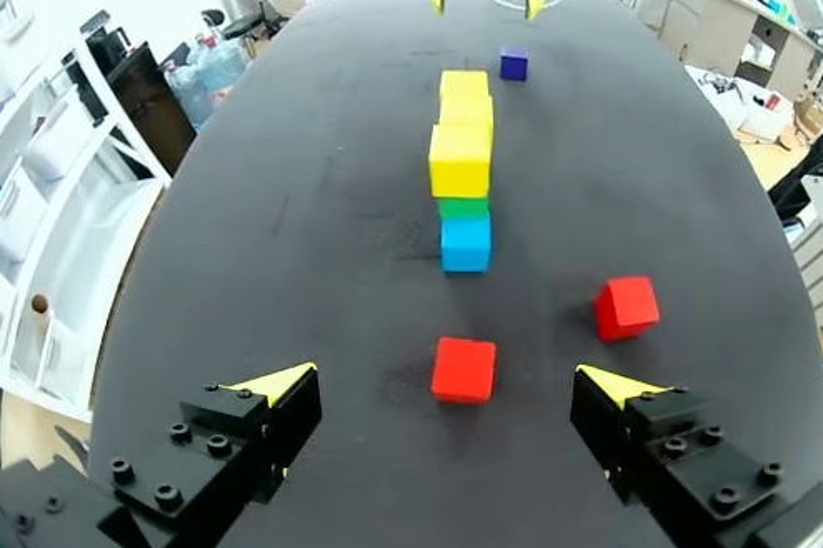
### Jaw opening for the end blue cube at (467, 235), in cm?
3.0

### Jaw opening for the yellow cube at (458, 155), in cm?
3.0

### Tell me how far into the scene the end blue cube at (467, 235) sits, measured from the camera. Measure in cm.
21.9

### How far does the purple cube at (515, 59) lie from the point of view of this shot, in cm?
34.3

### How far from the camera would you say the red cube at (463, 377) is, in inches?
6.8

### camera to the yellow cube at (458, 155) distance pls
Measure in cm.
17.5

